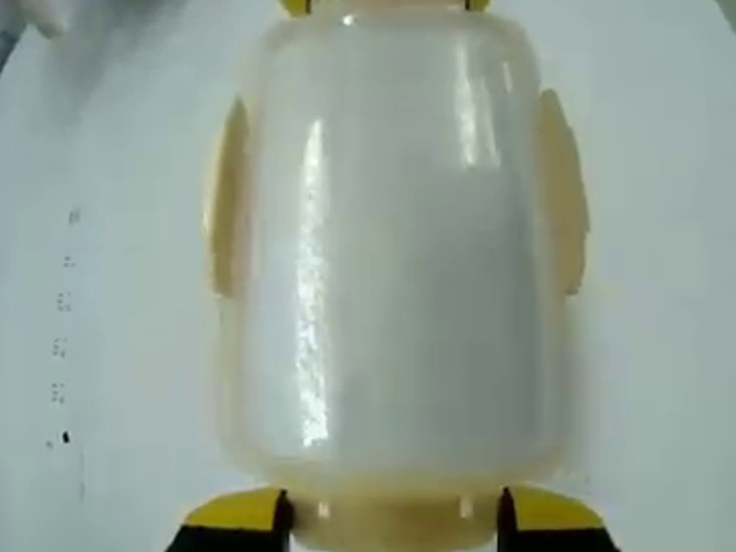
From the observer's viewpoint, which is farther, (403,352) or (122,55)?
(122,55)

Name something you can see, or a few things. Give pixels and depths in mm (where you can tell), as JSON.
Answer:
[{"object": "white round table", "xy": [684, 296], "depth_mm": 189}, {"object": "clear plastic food container", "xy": [397, 255]}]

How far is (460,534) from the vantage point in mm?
102

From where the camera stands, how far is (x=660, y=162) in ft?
0.68

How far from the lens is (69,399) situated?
303mm

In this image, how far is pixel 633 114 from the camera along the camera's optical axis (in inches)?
8.61

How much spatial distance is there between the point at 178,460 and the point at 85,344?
141mm

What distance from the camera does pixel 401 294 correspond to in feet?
0.53

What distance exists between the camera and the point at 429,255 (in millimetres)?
163

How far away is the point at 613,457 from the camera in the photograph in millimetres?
183

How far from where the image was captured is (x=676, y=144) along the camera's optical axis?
0.677 ft

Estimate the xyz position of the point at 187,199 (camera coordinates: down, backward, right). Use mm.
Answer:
(-59, -301, -138)

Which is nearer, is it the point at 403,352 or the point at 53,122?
the point at 403,352

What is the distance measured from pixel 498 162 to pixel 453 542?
0.14 metres

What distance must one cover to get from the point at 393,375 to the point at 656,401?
150 mm

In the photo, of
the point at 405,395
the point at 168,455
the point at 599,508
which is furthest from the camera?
the point at 168,455

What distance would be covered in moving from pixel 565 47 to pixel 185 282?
313 mm

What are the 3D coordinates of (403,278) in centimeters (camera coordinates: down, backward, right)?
(0.1, -16.3, 1.3)
